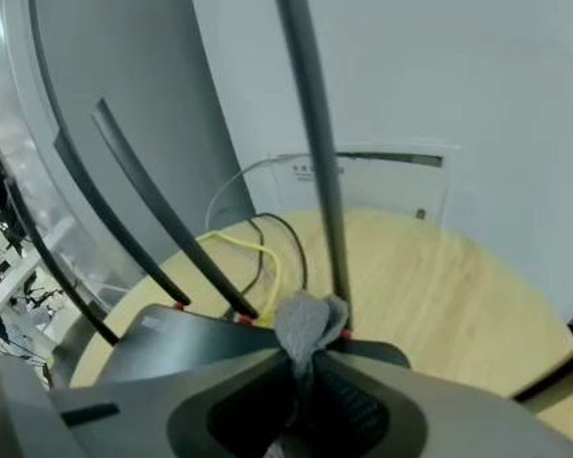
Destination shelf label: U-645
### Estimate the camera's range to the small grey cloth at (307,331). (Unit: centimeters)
10

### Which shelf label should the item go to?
The item should go to the shelf labelled U-645.

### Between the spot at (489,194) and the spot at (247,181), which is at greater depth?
spot at (247,181)

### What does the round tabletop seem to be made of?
It seems to be made of light-coloured wood.

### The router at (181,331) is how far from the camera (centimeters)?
16

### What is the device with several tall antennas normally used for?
It is normally used to provide a wireless network connection.

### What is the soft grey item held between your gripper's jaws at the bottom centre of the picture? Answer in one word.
Cloth

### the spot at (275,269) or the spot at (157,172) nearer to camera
spot at (275,269)

